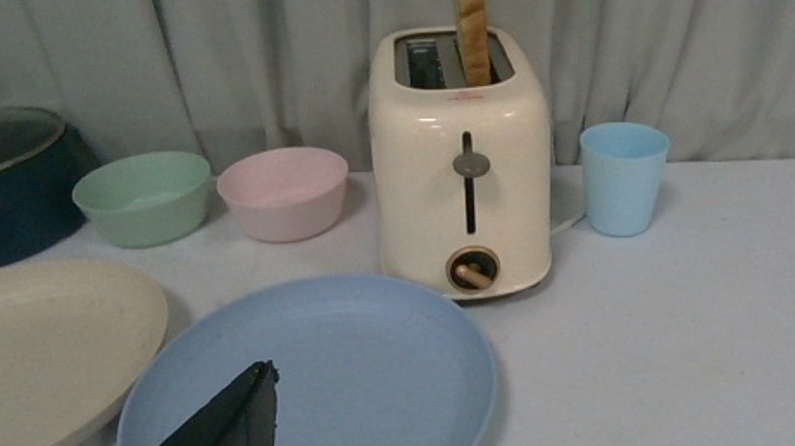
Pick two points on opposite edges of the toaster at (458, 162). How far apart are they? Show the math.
Physical span ~ 12.7 cm
Endpoints: (372, 166), (550, 159)
Span in pixels = sqrt((550 - 372)**2 + (166 - 159)**2) = 178 px
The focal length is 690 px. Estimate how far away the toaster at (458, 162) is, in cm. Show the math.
Distance from the camera = focal length * physical span / span in pixels = 690 * 12.7 / 178 = 49.2 cm
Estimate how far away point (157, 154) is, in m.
0.68
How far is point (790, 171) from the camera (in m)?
0.71
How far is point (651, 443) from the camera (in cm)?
41.7
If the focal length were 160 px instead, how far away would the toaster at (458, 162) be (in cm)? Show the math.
Distance from the camera = focal length * physical span / span in pixels = 160 * 12.7 / 178 = 11.4 cm
